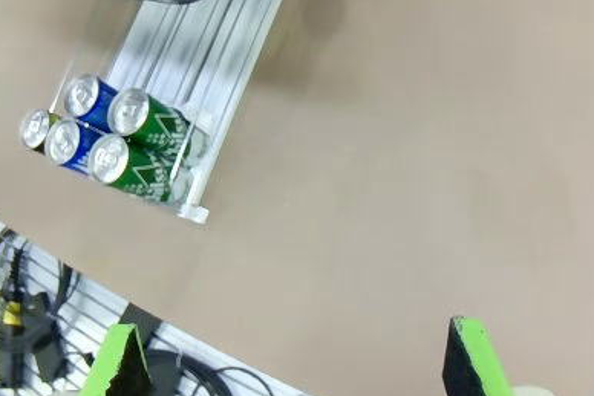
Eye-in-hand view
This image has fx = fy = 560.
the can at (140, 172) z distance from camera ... 556 mm
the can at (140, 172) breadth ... 46 mm
